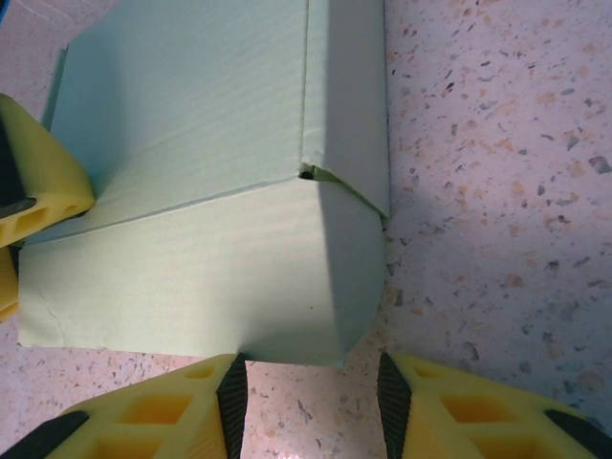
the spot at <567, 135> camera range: 0.089 m
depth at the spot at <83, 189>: 0.123 m
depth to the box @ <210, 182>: 0.097 m
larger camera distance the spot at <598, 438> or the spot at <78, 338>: The spot at <78, 338>
